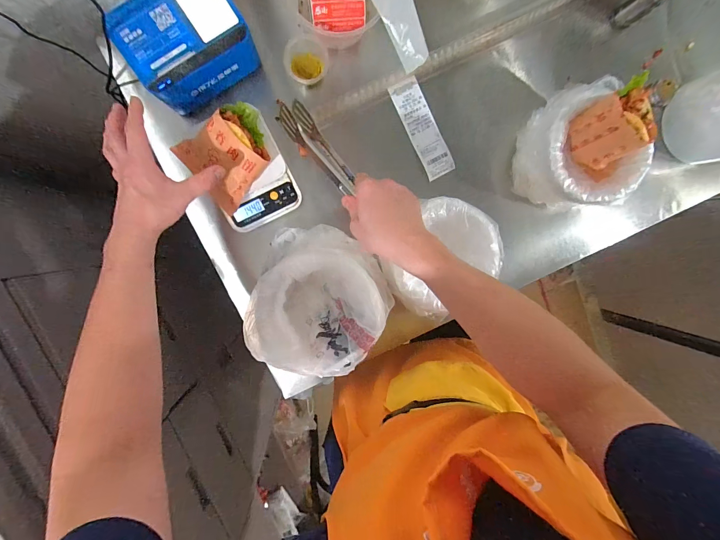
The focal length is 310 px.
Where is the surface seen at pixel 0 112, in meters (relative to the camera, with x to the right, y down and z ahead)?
(-0.681, -0.298, 0.596)

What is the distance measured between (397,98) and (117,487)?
2.111 feet

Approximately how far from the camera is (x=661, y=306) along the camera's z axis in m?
1.245

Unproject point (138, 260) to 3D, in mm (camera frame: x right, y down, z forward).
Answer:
(-249, -11, 353)

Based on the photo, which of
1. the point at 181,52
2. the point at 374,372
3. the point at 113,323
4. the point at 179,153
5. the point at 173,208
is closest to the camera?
the point at 113,323

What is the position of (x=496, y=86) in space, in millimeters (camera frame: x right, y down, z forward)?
(256, -343, 588)

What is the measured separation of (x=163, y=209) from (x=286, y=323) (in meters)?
0.240

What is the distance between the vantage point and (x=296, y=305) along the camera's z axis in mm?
547

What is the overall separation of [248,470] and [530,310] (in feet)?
2.570

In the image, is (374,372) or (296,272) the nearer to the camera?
(296,272)

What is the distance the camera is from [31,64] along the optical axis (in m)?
0.525

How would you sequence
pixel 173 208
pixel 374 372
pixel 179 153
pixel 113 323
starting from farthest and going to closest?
1. pixel 374 372
2. pixel 179 153
3. pixel 173 208
4. pixel 113 323

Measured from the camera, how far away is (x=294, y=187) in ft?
1.789

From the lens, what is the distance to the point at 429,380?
53.5 centimetres

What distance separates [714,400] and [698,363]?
16.6cm

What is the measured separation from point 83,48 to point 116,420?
0.607 m

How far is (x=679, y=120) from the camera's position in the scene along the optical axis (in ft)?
1.890

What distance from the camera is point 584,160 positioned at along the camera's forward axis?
0.542 meters

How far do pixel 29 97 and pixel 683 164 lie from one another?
1249 millimetres

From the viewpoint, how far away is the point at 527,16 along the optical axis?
55.1cm

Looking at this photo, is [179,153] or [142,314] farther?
[179,153]

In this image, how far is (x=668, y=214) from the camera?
63.7 centimetres
